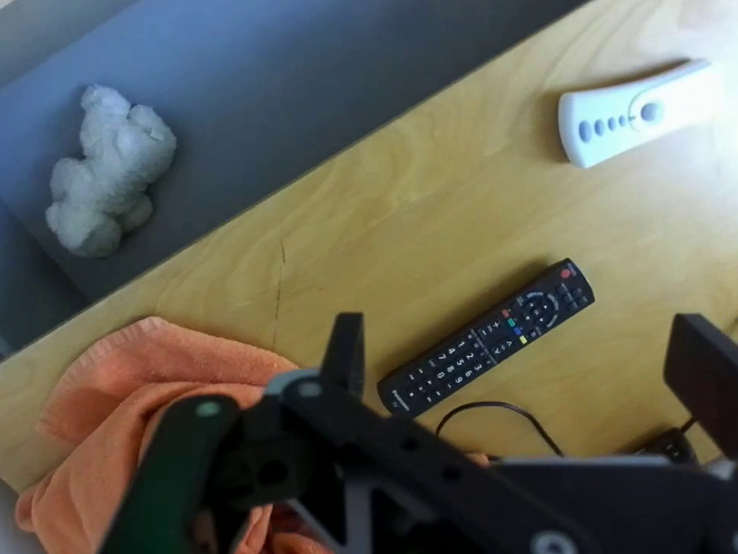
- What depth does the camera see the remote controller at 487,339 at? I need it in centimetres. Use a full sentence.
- The distance from the camera to the remote controller at 487,339 is 49.5 centimetres.
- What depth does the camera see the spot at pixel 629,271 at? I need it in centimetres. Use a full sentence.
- The distance from the camera to the spot at pixel 629,271 is 50.2 centimetres.
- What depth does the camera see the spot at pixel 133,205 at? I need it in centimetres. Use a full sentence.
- The distance from the camera to the spot at pixel 133,205 is 66.2 centimetres.
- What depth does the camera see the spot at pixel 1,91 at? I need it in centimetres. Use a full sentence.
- The distance from the camera to the spot at pixel 1,91 is 65.1 centimetres.
